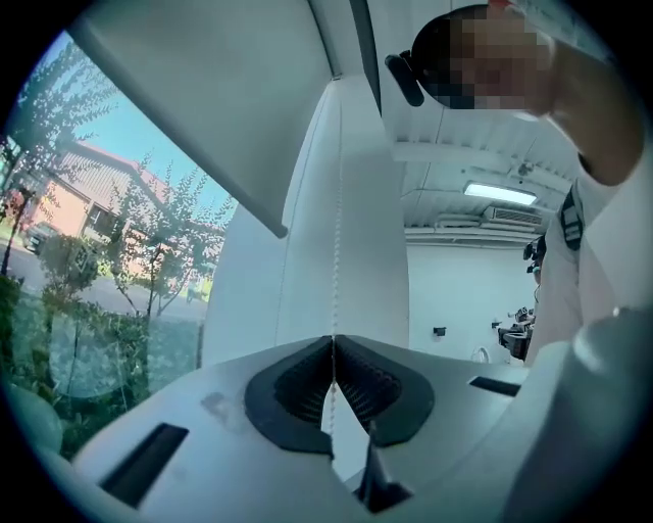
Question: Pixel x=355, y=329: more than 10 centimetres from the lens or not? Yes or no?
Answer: Yes

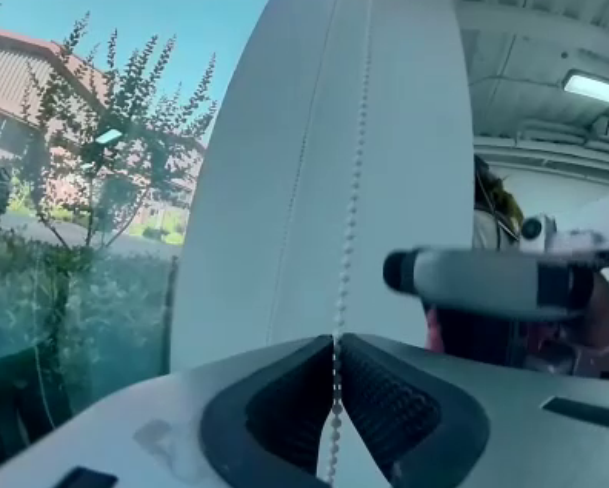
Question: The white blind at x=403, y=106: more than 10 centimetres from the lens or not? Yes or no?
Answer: Yes

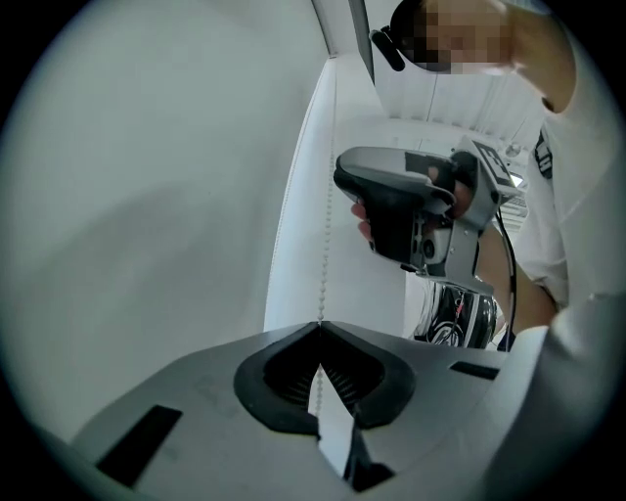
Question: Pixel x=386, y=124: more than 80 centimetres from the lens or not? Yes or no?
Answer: Yes

